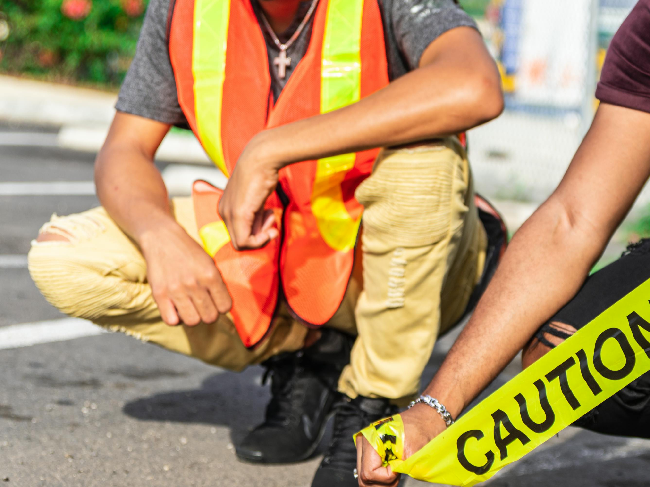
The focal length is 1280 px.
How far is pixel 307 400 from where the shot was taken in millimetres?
3217

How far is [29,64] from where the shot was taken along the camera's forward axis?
15608 mm

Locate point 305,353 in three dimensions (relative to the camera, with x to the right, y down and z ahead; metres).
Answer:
(-0.05, 0.27, 3.27)

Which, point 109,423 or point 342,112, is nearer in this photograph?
point 342,112

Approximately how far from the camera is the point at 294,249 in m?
2.99

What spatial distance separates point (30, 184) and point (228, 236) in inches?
197

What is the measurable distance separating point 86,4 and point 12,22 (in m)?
1.05

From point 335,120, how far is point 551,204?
0.55 meters

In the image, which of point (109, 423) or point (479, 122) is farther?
point (109, 423)

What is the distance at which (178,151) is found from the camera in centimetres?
1015

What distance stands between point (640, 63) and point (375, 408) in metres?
0.99

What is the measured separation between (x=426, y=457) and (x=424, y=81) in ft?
3.06

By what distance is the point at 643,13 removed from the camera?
2.61m

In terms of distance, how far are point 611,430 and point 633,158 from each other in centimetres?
54

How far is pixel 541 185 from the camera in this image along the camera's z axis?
7200mm

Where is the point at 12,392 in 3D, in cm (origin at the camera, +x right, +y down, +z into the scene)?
(-82, 39, 355)

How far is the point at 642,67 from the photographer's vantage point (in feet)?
8.37

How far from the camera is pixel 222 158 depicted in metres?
3.20

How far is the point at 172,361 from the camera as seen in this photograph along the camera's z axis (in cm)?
414

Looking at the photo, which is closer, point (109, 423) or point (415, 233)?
point (415, 233)

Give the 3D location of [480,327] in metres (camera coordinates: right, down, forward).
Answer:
(0.29, 0.15, 2.36)
